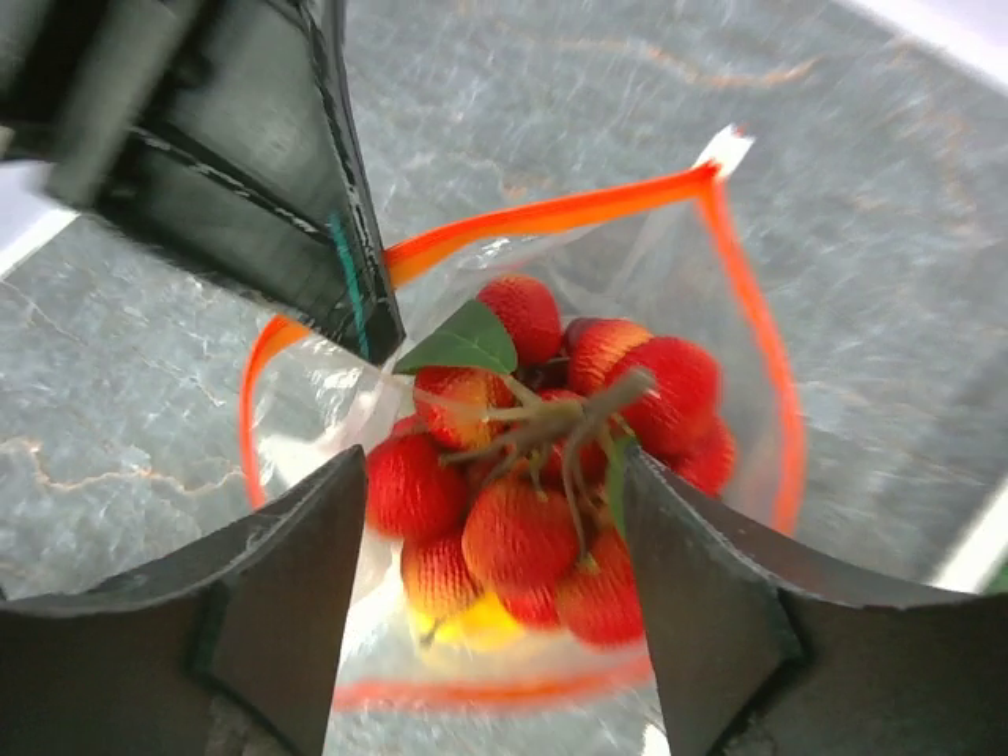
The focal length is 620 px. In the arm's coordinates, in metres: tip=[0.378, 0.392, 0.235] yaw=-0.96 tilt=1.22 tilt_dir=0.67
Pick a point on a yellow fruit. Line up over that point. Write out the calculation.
Yellow fruit: pixel (474, 622)
Where the gripper would land: (520, 498)
Offset right in the picture ≈ -0.022 m
Offset up in the picture ≈ -0.038 m
Picture right, in the arm's axes = (cos(yaw), sin(yaw)) = (cos(-0.96), sin(-0.96)) = (0.574, -0.819)
Picture up, in the arm's axes = (-sin(yaw), cos(yaw)) = (0.819, 0.574)
Move = offset right × picture right + offset up × picture up = -0.022 × (0.574, -0.819) + (-0.038) × (0.819, 0.574) = (-0.044, -0.004) m
Goal = tip + move = (0.378, 0.392) + (-0.044, -0.004) = (0.334, 0.388) m
Distance to move = √((-0.044)² + (-0.004)²) = 0.044 m
Lined up to begin with (within 0.02 m)? 0.044 ≥ 0.02, so no
